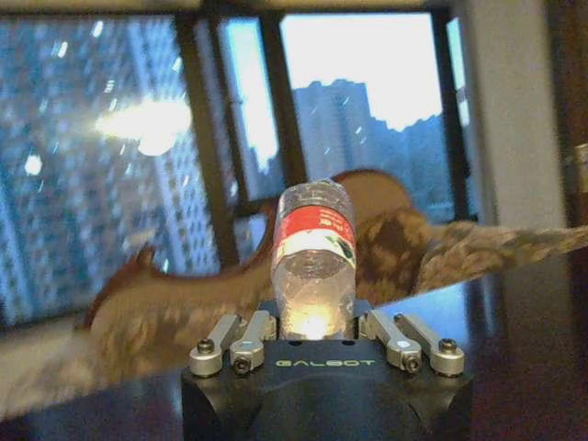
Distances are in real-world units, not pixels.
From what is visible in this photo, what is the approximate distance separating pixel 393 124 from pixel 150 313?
202.2cm

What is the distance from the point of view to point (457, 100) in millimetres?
2730

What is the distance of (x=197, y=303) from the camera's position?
54.43 inches

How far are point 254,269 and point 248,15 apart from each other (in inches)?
60.11

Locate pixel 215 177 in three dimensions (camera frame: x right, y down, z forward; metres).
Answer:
(-0.473, -0.277, 2.145)

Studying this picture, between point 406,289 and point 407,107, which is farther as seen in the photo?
point 407,107

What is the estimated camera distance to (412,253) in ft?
4.799

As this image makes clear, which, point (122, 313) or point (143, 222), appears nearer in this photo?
point (122, 313)

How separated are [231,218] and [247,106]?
2.201 feet

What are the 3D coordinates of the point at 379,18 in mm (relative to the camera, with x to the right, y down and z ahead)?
(571, -1399, 2463)

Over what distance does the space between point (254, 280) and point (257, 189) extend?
0.840m

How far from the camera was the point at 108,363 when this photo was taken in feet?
3.763

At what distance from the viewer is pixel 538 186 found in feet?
6.234

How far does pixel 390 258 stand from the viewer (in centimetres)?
144.9

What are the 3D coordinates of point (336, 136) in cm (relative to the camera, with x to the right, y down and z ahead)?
(26.9, -58.1, 239.7)

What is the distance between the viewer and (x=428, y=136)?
2.659m

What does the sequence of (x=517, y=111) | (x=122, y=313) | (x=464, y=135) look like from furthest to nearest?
(x=464, y=135) > (x=517, y=111) > (x=122, y=313)

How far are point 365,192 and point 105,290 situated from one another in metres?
1.151

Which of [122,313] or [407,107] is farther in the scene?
[407,107]

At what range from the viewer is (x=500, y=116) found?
2048mm

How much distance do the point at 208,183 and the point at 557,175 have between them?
6.037 feet

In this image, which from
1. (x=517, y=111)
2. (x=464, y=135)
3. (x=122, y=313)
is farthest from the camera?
(x=464, y=135)

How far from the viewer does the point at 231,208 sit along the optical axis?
2.183 meters
